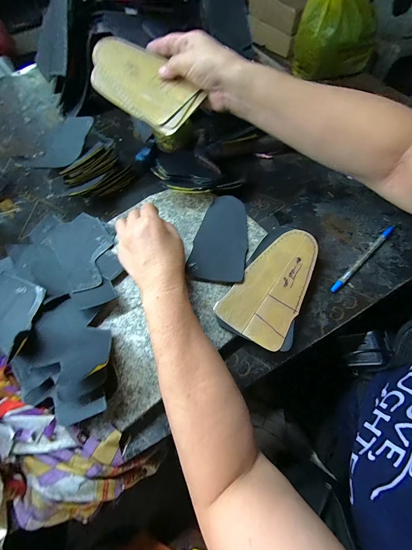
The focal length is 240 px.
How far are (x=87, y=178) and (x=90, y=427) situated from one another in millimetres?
363

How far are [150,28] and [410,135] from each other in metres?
0.491

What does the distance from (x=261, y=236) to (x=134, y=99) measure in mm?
255

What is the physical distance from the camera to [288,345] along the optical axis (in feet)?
0.931

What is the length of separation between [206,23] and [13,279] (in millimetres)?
633

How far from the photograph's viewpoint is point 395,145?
0.263 meters

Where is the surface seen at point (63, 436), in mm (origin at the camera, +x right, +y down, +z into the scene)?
(-154, 173, 259)

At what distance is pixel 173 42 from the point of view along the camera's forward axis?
31.8 cm

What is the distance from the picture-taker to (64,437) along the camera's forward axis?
0.849 feet

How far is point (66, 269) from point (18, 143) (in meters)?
0.422

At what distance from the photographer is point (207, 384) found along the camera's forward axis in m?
0.247

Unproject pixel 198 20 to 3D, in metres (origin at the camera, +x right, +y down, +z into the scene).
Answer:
(-0.016, -0.538, 0.510)

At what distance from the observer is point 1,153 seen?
53.8 centimetres

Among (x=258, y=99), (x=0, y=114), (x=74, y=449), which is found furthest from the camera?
(x=0, y=114)

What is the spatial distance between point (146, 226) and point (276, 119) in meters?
0.210

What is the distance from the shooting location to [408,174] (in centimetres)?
26.1

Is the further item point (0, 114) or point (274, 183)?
point (0, 114)

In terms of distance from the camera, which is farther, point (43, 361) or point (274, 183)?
point (274, 183)

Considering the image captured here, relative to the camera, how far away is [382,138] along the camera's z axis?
0.265 meters

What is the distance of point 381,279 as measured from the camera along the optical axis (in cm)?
33.1

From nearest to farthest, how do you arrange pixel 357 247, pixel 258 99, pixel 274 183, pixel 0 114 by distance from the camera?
pixel 258 99, pixel 357 247, pixel 274 183, pixel 0 114

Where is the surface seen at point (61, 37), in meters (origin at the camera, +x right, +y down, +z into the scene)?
(-0.264, -0.434, 0.439)

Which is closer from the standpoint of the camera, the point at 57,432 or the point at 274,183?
the point at 57,432
